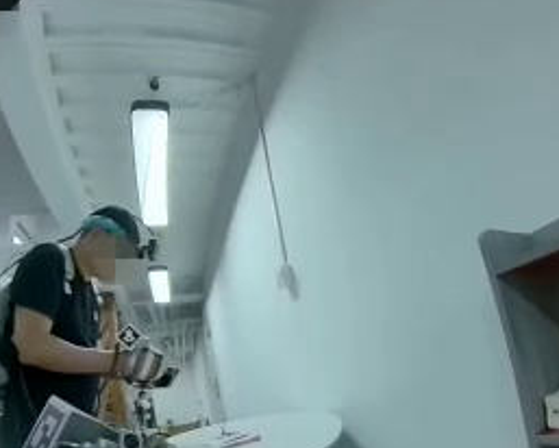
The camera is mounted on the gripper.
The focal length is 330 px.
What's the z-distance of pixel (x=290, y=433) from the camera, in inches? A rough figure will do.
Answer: 29in
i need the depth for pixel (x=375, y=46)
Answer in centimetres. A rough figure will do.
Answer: 84cm
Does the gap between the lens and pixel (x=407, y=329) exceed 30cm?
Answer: yes
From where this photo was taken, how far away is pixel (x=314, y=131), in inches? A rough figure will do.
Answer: 47in
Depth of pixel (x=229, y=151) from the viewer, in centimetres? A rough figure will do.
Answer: 246cm
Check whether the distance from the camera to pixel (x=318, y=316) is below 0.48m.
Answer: no
